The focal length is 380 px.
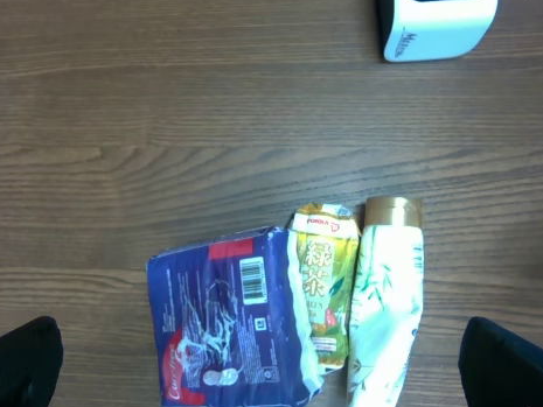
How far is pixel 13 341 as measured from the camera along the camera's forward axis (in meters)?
0.076

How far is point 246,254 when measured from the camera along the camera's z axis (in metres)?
0.279

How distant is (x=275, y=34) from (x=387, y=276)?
0.269 m

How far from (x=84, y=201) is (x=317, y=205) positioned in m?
0.230

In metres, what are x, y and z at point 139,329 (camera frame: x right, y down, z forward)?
(-0.125, 0.120, 0.353)

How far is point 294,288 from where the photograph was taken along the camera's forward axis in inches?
11.19

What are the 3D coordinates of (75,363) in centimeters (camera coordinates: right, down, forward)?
(-18.6, 15.2, 34.8)

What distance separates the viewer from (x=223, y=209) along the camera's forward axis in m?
0.370

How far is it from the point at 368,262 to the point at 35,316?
12.51 inches

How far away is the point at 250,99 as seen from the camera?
15.27 inches

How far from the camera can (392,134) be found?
38.1cm

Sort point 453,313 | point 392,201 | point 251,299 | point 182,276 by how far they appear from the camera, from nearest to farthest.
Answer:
point 251,299 → point 182,276 → point 392,201 → point 453,313

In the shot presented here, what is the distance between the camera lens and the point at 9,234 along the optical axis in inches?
14.47

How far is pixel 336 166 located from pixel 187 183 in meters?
0.148

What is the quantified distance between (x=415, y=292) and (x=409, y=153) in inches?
5.50

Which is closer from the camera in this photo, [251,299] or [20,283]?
[251,299]

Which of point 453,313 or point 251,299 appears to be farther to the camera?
point 453,313

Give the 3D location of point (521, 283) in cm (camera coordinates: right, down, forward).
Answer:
(23.0, 7.4, 35.7)

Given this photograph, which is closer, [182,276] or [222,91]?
[182,276]

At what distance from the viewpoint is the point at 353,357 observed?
0.315 m

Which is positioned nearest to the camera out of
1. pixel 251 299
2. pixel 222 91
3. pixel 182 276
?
pixel 251 299

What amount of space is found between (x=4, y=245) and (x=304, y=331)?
12.17 inches

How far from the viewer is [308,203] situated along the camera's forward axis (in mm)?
370
